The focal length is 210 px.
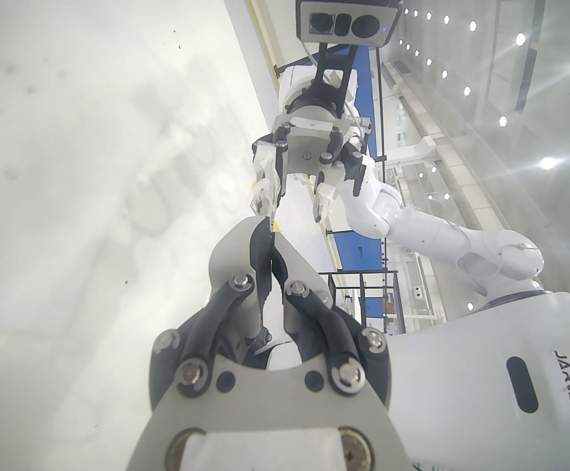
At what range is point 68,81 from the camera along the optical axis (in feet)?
0.517

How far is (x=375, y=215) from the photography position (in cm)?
43.0

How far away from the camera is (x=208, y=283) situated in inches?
12.47

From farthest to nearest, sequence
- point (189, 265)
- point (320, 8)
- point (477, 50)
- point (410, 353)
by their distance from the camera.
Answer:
1. point (477, 50)
2. point (410, 353)
3. point (189, 265)
4. point (320, 8)

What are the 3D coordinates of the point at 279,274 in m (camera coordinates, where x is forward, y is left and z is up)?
(0.112, -0.001, -0.020)

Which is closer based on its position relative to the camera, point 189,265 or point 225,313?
point 225,313

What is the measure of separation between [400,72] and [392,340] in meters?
7.570

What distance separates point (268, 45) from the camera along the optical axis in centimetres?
233.1

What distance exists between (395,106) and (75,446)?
738.4cm

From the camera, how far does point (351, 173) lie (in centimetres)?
17.9

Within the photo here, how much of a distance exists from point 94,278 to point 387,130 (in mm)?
7082

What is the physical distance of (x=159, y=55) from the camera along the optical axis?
24.9 cm

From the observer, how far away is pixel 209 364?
2.47 inches

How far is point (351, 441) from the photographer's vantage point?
49mm

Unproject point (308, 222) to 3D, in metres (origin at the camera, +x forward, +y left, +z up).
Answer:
(3.396, -0.502, 0.206)

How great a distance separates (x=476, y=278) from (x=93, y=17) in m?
0.709

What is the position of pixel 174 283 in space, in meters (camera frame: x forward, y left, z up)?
(0.259, 0.125, -0.058)

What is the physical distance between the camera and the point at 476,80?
390.4 cm

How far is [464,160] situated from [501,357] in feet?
21.481

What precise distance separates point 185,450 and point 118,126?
0.256 m

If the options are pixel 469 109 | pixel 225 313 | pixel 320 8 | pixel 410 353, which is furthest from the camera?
pixel 469 109

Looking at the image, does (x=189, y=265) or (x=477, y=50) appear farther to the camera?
(x=477, y=50)

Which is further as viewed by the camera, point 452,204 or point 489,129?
point 452,204
